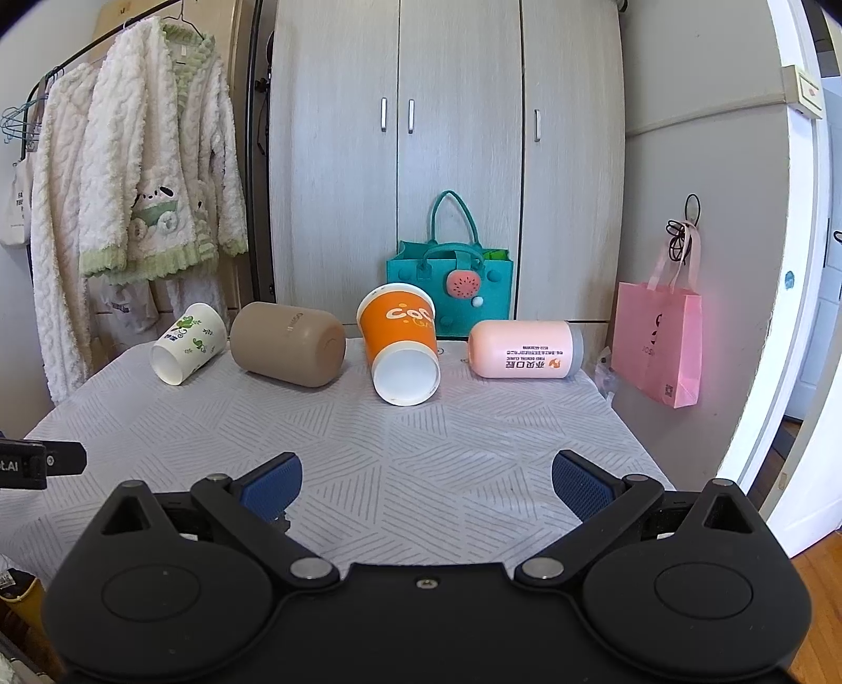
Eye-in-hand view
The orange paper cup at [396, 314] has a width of 6.6 centimeters.
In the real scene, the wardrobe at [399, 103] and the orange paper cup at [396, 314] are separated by 82.3 centimeters, point to point.
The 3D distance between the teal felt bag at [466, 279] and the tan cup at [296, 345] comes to 57.7 centimeters.
